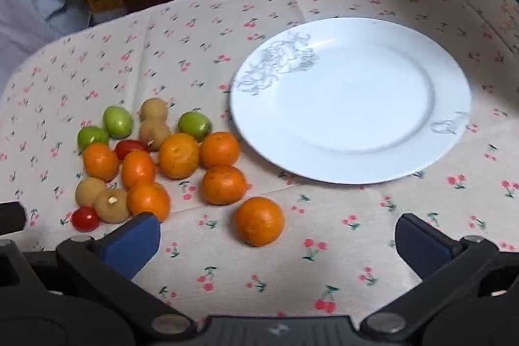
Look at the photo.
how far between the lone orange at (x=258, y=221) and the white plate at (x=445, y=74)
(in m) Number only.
0.209
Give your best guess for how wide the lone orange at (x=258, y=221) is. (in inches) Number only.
1.2
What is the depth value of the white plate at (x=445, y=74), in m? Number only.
0.302
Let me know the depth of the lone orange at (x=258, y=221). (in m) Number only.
0.221
